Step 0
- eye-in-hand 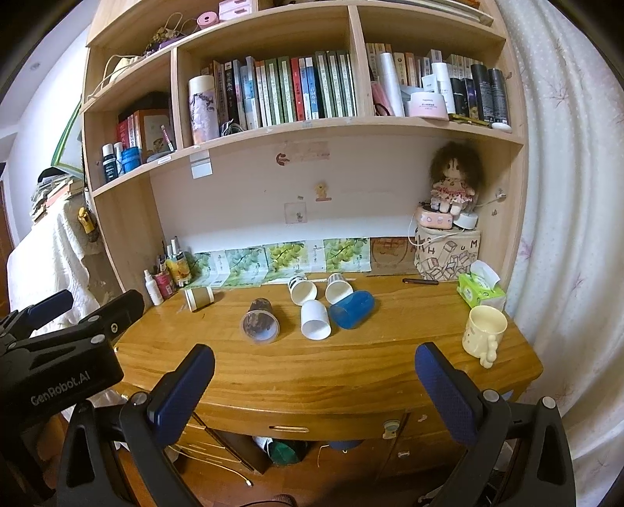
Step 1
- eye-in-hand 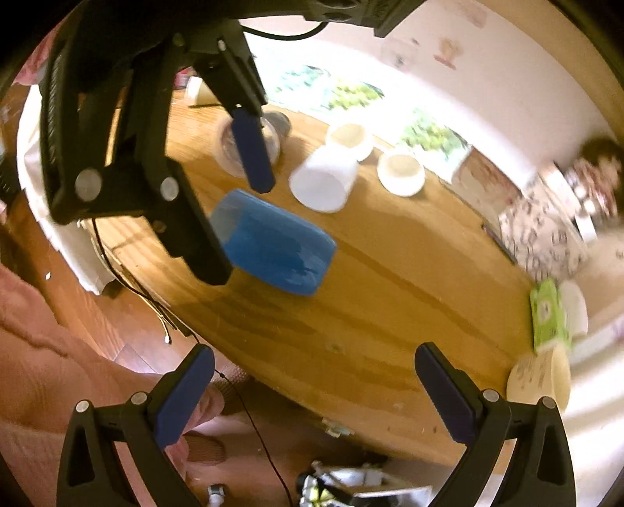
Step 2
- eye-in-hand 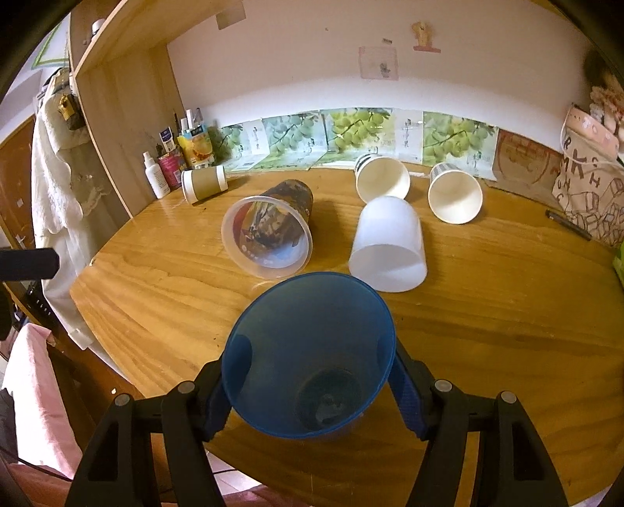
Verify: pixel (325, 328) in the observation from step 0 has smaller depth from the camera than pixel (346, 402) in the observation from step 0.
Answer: no
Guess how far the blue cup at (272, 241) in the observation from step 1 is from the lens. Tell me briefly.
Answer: 6.9 inches, roughly.
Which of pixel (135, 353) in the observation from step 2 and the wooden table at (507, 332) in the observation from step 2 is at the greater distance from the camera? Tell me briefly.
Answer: Pixel (135, 353) in the observation from step 2, I'd say.
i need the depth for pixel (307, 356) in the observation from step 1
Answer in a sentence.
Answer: The depth is 7.7 inches.
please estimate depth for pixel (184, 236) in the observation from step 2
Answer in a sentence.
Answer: Pixel (184, 236) in the observation from step 2 sits about 13.7 inches away.
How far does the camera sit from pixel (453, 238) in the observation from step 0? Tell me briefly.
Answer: Depth: 24.0 inches.
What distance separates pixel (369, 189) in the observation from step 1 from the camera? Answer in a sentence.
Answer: It's about 13.3 inches away.
